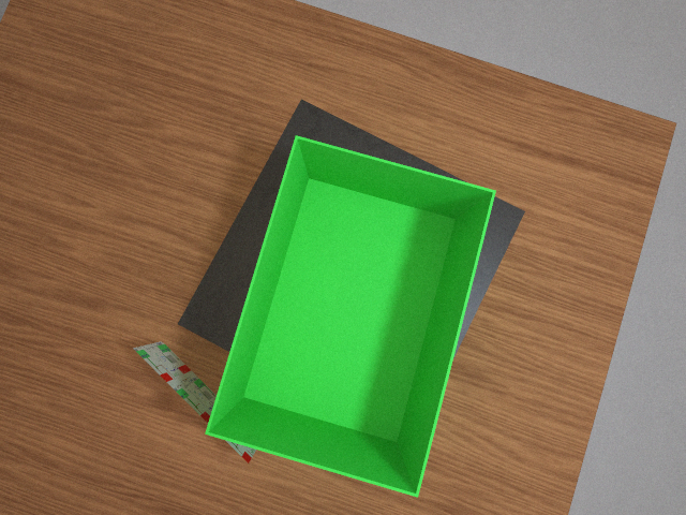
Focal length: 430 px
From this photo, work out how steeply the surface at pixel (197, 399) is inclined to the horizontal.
Around 90°
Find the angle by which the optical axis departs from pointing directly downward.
Around 5°
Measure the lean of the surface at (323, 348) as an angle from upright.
Around 90°
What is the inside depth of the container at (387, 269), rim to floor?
Around 120 millimeters
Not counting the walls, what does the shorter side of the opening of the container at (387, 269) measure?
Around 169 millimeters
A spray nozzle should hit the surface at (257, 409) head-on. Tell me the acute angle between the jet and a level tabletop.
Around 0°
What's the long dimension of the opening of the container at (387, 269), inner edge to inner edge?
Around 248 millimeters
